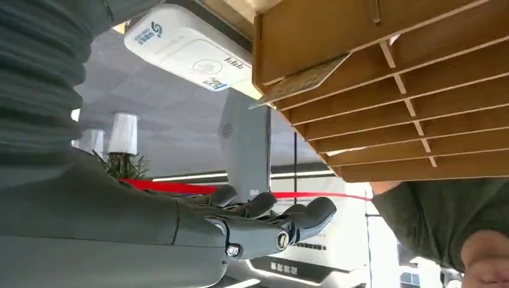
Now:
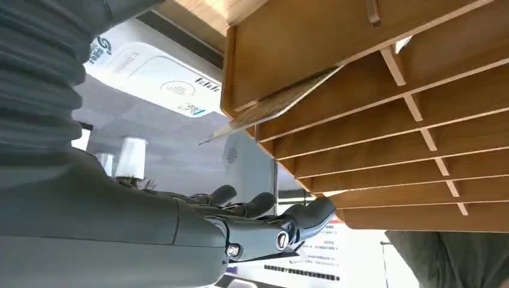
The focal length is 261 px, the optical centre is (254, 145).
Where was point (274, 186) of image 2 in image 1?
[267, 162]
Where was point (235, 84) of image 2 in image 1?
[262, 63]
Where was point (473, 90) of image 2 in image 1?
[441, 71]
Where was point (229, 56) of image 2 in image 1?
[257, 41]
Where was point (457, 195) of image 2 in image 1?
[429, 150]
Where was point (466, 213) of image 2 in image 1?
[435, 165]
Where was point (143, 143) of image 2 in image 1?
[134, 119]
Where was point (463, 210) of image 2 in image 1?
[433, 163]
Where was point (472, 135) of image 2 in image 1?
[440, 104]
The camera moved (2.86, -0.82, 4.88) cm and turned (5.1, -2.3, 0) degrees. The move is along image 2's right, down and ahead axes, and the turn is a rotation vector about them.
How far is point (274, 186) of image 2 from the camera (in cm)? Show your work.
In image 1: (267, 162)
Lens distortion: small
Without the rotation = (267, 162) rotated by (-5.1, 2.3, 0) degrees = (278, 186)
Shift in x = 278 - 274 = 4 px, too small to triangulate
Estimated depth ≈ 157.3 cm
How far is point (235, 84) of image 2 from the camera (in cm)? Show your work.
In image 1: (262, 63)
Lens distortion: small
Without the rotation = (262, 63) rotated by (-5.1, 2.3, 0) degrees = (272, 88)
Shift in x = 272 - 235 = 37 px
Pixels from centre = 272 - 254 = 18 px
Depth = (focal length * move right - pixels from centre * move ahead) / shift = (261 * 2.86 - 18 * 4.88) / 37 = (746.46 - 87.84) / 37 = 658.62 / 37 = 17.8 cm
